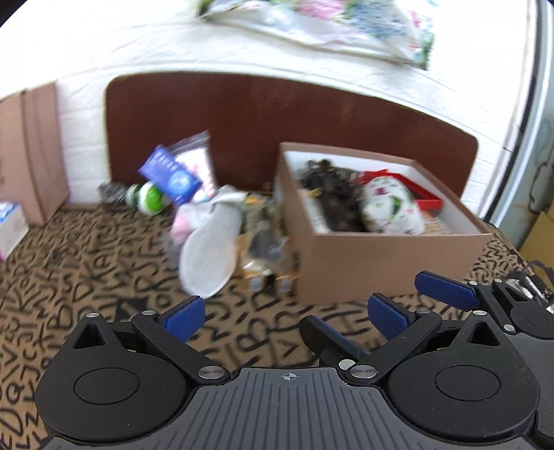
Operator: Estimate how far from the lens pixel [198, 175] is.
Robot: 41.8 centimeters, roughly.
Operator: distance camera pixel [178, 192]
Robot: It's about 39.3 centimeters away.
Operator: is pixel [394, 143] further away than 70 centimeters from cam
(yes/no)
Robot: no
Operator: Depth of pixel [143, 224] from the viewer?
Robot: Close to 38.9 centimeters.
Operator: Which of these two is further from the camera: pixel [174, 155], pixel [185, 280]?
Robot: Pixel [174, 155] is farther.
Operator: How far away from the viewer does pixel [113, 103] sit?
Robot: Approximately 34.4 centimeters.
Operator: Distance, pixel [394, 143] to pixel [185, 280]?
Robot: That's roughly 47.2 centimeters.
